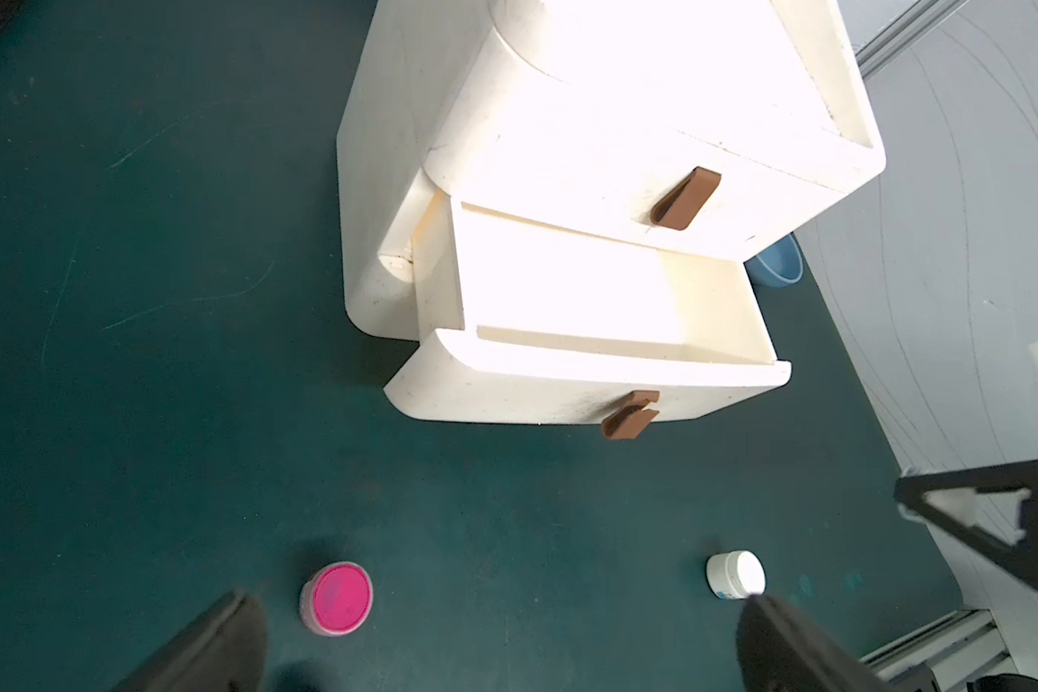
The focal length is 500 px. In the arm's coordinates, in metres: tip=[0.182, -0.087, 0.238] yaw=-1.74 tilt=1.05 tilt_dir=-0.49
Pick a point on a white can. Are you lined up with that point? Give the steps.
White can: at (735, 569)
Where the gripper would land if lowered vertically: (304, 630)
Gap right in the picture ≈ 0.328 m
Gap up in the picture ≈ 0.041 m
Picture right, in the arm's axes = (cos(yaw), sin(yaw)) = (cos(-1.74), sin(-1.74)) = (-0.168, -0.986)
Picture up, in the arm's axes = (-sin(yaw), cos(yaw)) = (0.986, -0.168)
Move = gap right · picture right + gap up · picture up = 0.328 · (-0.168, -0.986) + 0.041 · (0.986, -0.168) = (-0.015, -0.330) m
Goal = tip + move = (0.182, -0.087) + (-0.015, -0.330) = (0.167, -0.417) m
Length of the move = √((-0.015)² + (-0.330)²) = 0.330 m
Lined up (within 0.02 m)? 0.330 ≥ 0.02, so no
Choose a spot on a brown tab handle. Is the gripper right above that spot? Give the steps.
Brown tab handle: at (685, 199)
Where the gripper would land if lowered vertically: (304, 630)
Gap right in the picture ≈ 0.128 m
Gap up in the picture ≈ 0.188 m
Picture right, in the arm's axes = (cos(yaw), sin(yaw)) = (cos(-1.74), sin(-1.74)) = (-0.168, -0.986)
Picture up, in the arm's axes = (-sin(yaw), cos(yaw)) = (0.986, -0.168)
Move = gap right · picture right + gap up · picture up = 0.128 · (-0.168, -0.986) + 0.188 · (0.986, -0.168) = (0.164, -0.158) m
Goal = tip + move = (0.182, -0.087) + (0.164, -0.158) = (0.346, -0.245) m
Length of the move = √(0.164² + (-0.158)²) = 0.228 m
Lined up (within 0.02 m)? 0.228 ≥ 0.02, so no
